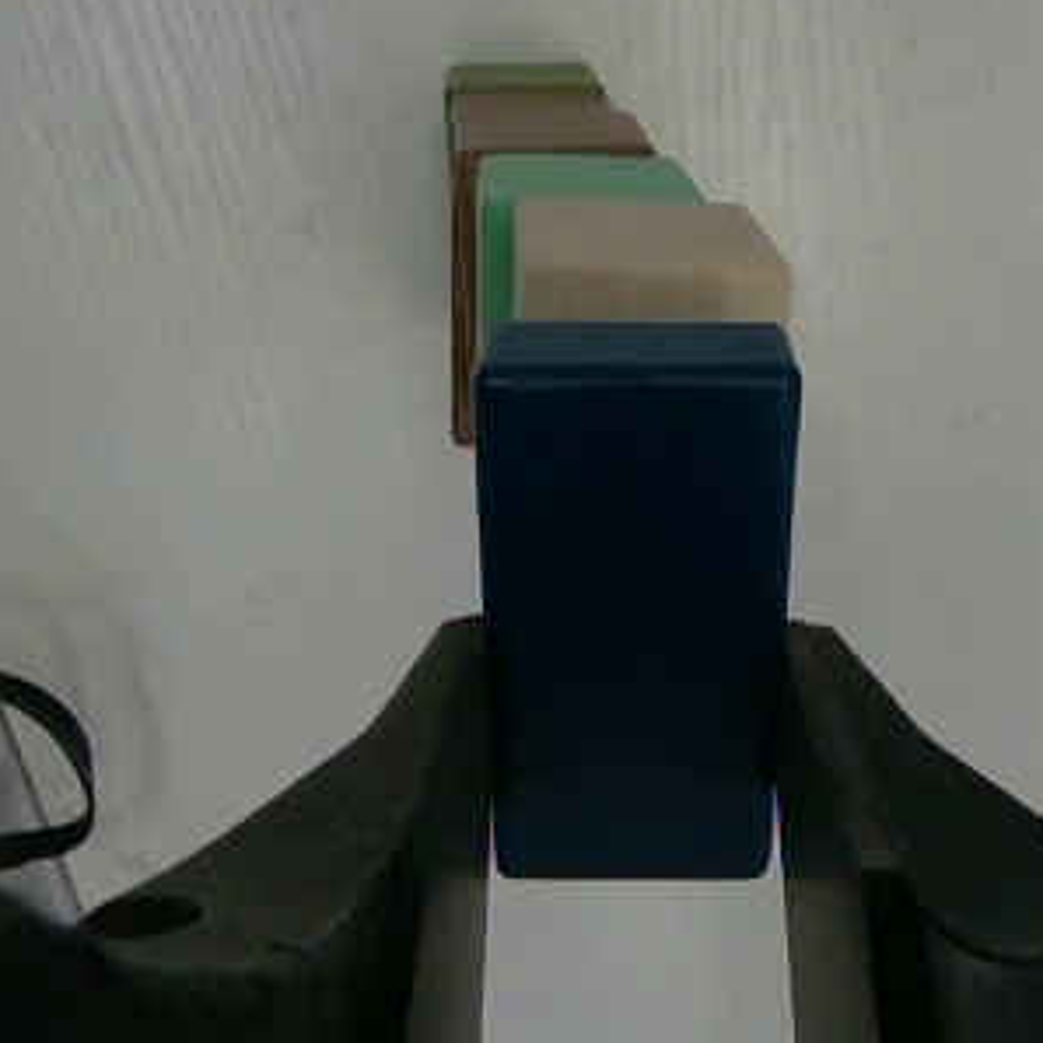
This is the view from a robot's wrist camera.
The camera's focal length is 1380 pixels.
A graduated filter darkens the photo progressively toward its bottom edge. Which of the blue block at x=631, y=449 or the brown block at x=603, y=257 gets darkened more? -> The blue block.
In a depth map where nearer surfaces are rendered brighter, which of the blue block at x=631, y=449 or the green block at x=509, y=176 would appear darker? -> The green block.
